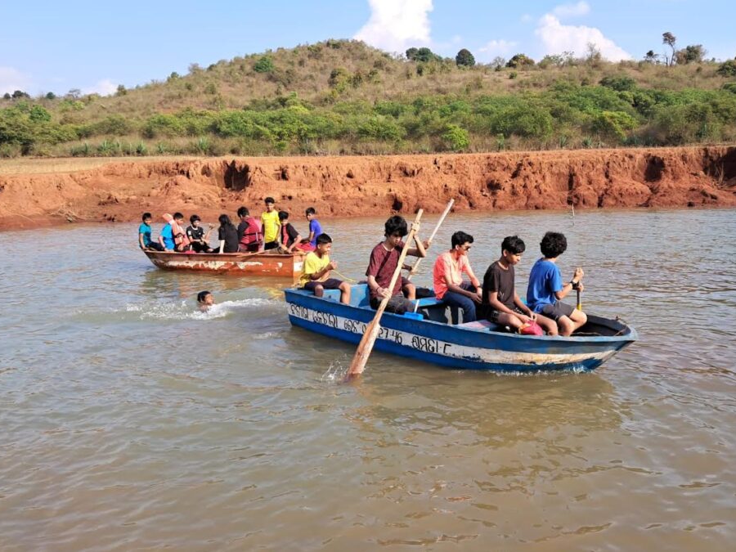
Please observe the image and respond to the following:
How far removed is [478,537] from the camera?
452cm

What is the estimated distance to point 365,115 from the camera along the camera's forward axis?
124 feet

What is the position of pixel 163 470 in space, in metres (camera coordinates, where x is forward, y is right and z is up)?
(5.59, -1.67, -1.59)

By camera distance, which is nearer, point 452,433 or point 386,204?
point 452,433

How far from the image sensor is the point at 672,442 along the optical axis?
5.81 metres

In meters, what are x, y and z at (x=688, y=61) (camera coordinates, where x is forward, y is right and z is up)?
(59.12, 28.14, 18.78)

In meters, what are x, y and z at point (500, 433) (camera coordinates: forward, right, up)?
(6.12, 1.19, -1.42)

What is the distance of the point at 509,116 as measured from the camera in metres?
32.9

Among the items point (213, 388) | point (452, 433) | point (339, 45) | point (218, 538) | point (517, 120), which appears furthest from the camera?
point (339, 45)

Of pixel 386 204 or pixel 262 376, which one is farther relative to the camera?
pixel 386 204

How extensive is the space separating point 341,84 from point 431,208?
2998 cm

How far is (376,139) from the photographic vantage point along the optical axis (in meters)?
33.3

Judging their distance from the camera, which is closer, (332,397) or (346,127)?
(332,397)

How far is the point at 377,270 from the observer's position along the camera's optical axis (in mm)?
8624

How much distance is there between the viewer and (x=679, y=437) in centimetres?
590

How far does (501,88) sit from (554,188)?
23.8m

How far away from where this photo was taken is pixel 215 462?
18.7 ft

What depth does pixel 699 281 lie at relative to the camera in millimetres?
12417

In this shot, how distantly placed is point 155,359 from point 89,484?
3229 mm

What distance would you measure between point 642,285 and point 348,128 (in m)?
23.7

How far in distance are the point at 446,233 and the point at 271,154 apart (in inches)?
564

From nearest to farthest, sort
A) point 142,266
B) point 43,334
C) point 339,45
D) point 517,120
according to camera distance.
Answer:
1. point 43,334
2. point 142,266
3. point 517,120
4. point 339,45

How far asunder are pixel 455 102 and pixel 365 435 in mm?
36288
